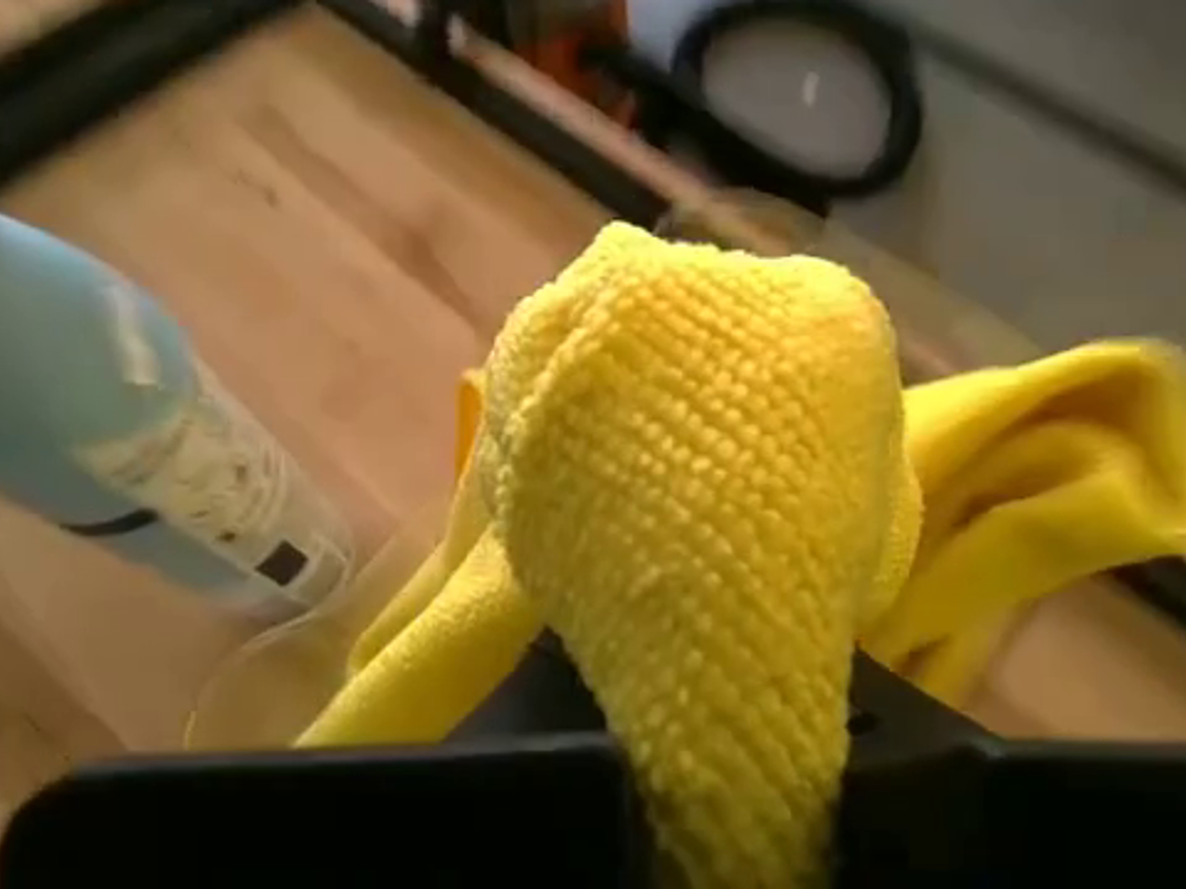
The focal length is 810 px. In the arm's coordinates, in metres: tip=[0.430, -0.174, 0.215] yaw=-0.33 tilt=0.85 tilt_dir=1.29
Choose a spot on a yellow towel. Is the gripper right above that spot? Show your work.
Yellow towel: at (705, 495)
Where the gripper would land: (685, 584)
Offset right in the picture: about 0.000 m
Offset up in the picture: about -0.007 m, after correcting for the viewing angle (in raw pixels, the point is above the landing spot)
Picture right, in the arm's axes = (cos(yaw), sin(yaw)) = (cos(-0.33), sin(-0.33)) = (0.946, -0.324)
Picture up, in the arm's axes = (-sin(yaw), cos(yaw)) = (0.324, 0.946)
Move = offset right * picture right + offset up * picture up = 0.000 * (0.946, -0.324) + (-0.007) * (0.324, 0.946) = (-0.002, -0.007) m
Target = tip + move = (0.430, -0.174) + (-0.002, -0.007) = (0.428, -0.181) m
Distance to move = sqrt((-0.002)^2 + (-0.007)^2) = 0.007 m
Lined up (within 0.02 m)? 0.007 < 0.02, so yes
